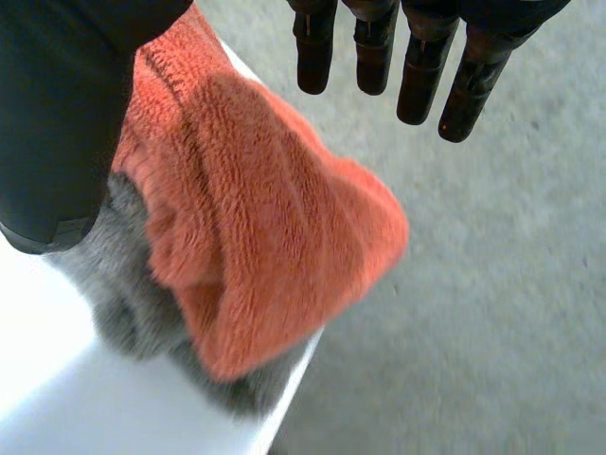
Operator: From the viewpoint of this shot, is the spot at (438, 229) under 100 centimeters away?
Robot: Yes.
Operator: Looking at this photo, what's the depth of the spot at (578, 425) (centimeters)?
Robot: 65.6
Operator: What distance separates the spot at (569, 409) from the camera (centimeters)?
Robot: 65.0
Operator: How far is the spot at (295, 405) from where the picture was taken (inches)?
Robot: 34.5
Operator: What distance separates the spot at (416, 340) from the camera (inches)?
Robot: 27.8
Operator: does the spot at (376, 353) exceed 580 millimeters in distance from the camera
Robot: Yes.
